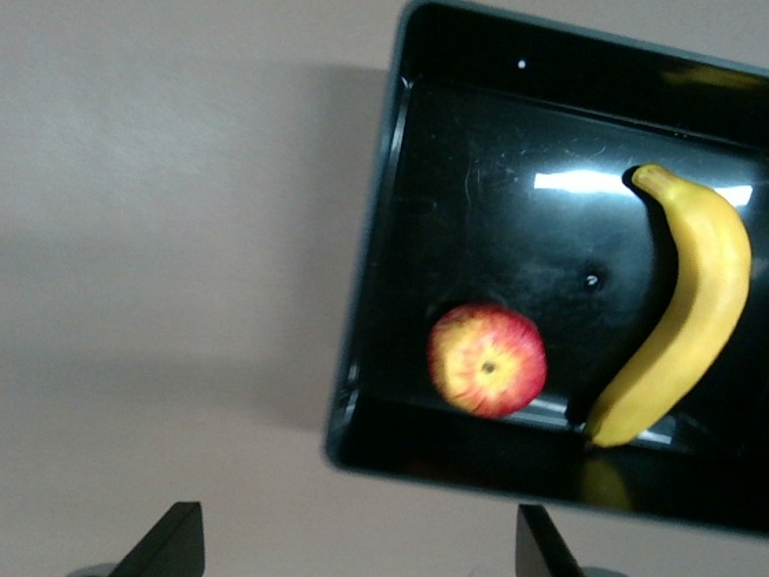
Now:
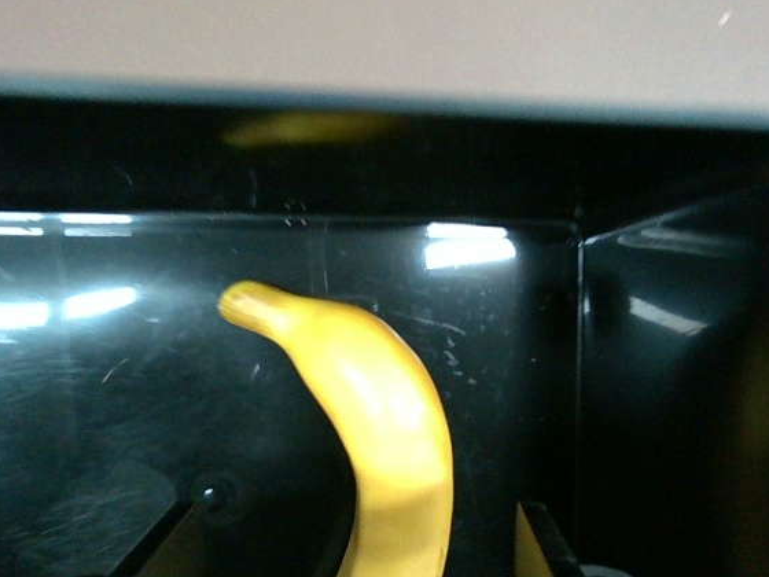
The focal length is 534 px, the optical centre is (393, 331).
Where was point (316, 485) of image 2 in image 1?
[645, 289]
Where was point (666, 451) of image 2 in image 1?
out of view
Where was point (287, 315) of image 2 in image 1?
[677, 187]
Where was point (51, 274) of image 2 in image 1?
[542, 137]
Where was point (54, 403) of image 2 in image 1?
[524, 211]
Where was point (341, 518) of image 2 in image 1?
[652, 311]
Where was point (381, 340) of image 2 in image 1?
[730, 210]
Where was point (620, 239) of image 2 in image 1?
out of view
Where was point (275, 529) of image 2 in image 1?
[616, 308]
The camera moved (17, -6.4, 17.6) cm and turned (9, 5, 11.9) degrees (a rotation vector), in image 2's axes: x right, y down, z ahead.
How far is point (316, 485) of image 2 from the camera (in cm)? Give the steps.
In image 1: (645, 289)
Lens distortion: small
With the camera's turn undone = (645, 289) rotated by (-9, -5, -11.9) degrees = (584, 328)
Shift in x = 584 - 316 = 268 px
Pixels from centre = 584 - 393 = 191 px
Depth = (focal length × move right - pixels from centre × move ahead) / shift = (534 × 17 - 191 × 17.6) / 268 = (9078 - 3361.6) / 268 = 5716.4 / 268 = 21.3 cm
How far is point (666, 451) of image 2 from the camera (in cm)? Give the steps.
In image 1: out of view, so can't triangulate
Depth ≈ 17.9 cm
